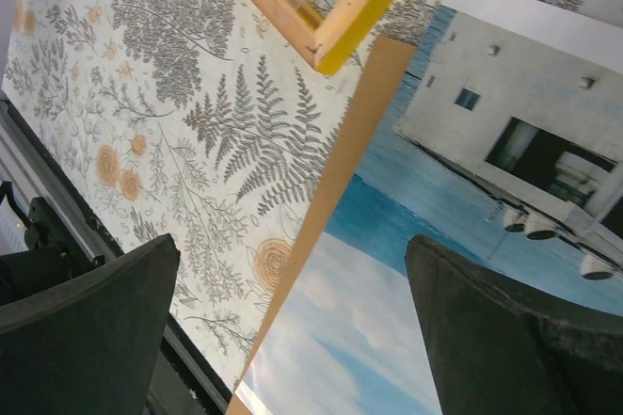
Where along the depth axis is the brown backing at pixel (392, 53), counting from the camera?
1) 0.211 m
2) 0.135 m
1

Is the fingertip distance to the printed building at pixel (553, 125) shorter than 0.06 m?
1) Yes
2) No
2

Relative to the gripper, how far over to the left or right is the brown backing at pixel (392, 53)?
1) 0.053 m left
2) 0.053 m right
2

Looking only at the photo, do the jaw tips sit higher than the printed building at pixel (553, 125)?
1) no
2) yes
1

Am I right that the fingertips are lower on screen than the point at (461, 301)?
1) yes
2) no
2

